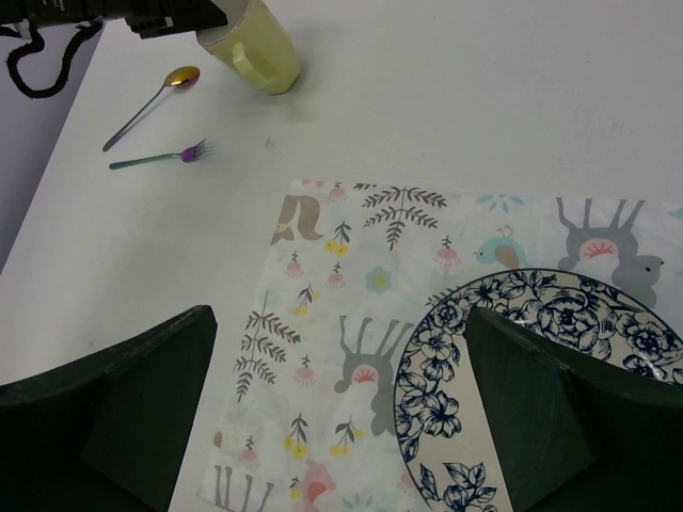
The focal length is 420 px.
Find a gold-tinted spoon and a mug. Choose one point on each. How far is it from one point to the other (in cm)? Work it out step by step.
Gold-tinted spoon: at (184, 77), depth ~ 62.8 cm
Mug: at (254, 45), depth ~ 45.6 cm
Gap in the image plane ~ 14.6 cm
Depth gap = 62.8 - 45.6 = 17.2 cm
Straight-line distance = sqrt(gap in the image plane**2 + depth gap**2) = sqrt(14.6**2 + 17.2**2) = 22.6 cm
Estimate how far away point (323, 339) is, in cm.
41.4
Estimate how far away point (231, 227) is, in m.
0.511
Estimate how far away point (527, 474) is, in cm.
9.9
